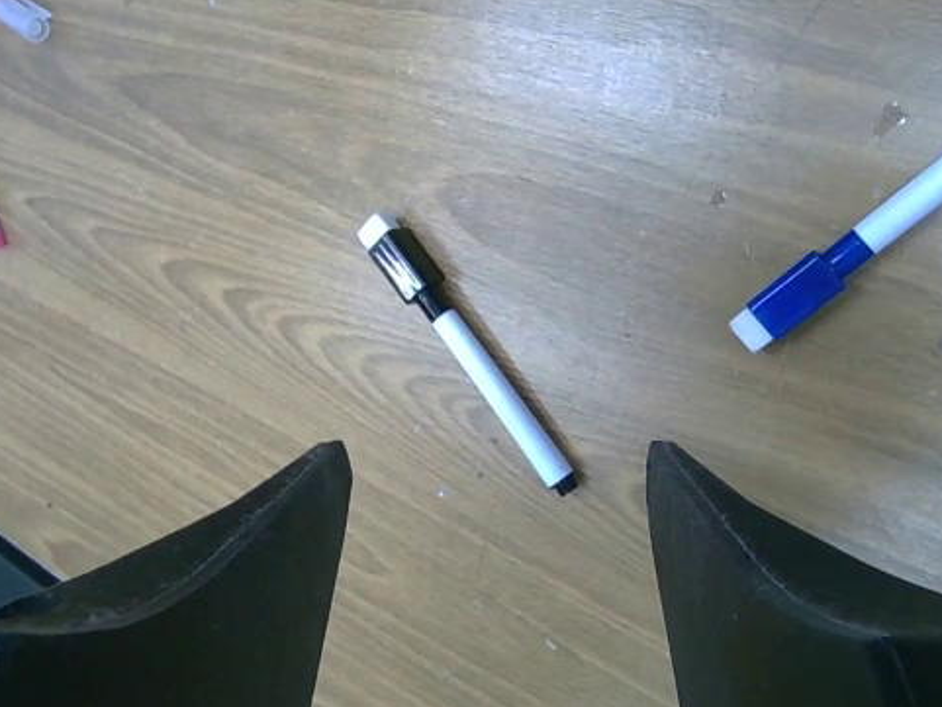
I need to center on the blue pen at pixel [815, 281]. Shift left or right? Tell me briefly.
For alignment with the blue pen at pixel [815, 281], the direction of travel is right.
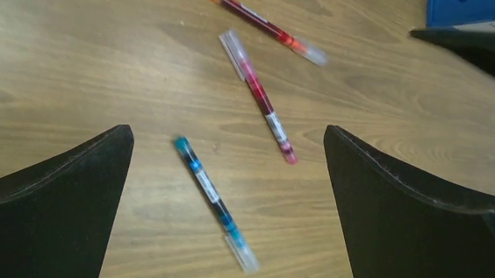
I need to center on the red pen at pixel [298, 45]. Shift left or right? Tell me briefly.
For alignment with the red pen at pixel [298, 45], the direction of travel is right.
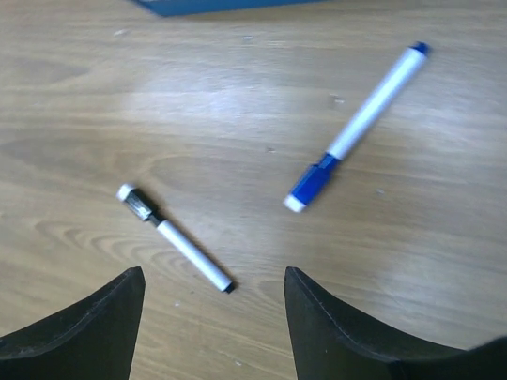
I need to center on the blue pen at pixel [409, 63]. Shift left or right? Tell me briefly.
For alignment with the blue pen at pixel [409, 63], the direction of travel is right.
